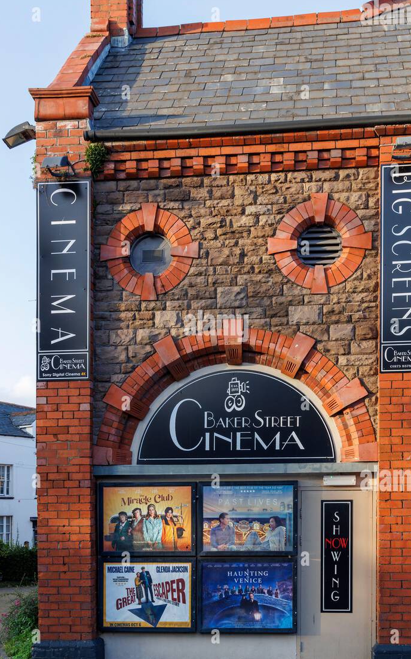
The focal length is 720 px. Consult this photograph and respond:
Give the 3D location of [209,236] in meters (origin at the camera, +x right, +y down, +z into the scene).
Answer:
(0.05, -1.20, 9.35)

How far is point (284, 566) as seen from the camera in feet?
28.9

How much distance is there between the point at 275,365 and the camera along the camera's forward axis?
9165 mm

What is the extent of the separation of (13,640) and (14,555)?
52.0 ft

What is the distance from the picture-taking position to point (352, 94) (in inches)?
386

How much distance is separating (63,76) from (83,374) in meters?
4.26

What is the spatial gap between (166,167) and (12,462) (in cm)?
2629

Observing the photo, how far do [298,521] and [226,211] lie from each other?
4.05 metres

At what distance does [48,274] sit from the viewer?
938 centimetres

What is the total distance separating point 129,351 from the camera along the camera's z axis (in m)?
9.30

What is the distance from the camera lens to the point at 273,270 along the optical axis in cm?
919

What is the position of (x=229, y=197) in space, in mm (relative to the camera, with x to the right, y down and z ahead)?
(307, -1717, 9396)

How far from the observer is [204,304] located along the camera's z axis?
30.3 ft

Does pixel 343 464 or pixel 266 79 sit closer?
pixel 343 464

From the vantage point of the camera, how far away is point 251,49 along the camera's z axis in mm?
11301

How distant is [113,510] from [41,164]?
4582 millimetres

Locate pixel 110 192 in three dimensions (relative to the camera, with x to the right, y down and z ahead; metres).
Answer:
(-1.26, -1.80, 9.59)

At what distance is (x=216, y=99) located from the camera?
10.1 m

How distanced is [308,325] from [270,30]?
216 inches
